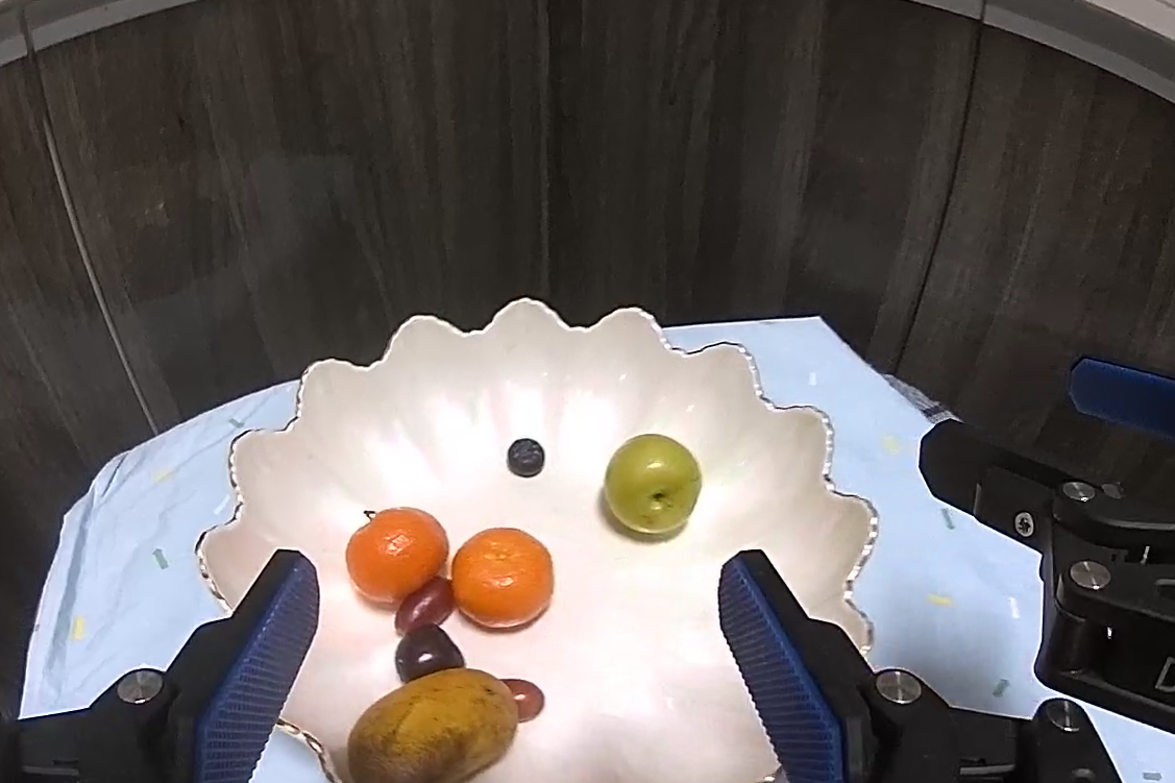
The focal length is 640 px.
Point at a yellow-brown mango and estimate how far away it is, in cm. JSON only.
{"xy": [429, 732], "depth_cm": 18.1}
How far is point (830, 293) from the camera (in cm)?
47.8
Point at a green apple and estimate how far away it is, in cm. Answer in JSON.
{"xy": [652, 484], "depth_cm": 29.1}
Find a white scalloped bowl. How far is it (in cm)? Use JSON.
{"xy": [796, 546], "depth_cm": 26.9}
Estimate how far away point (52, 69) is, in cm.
26.9
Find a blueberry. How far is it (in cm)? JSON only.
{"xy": [525, 456], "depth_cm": 34.4}
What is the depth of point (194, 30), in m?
0.325
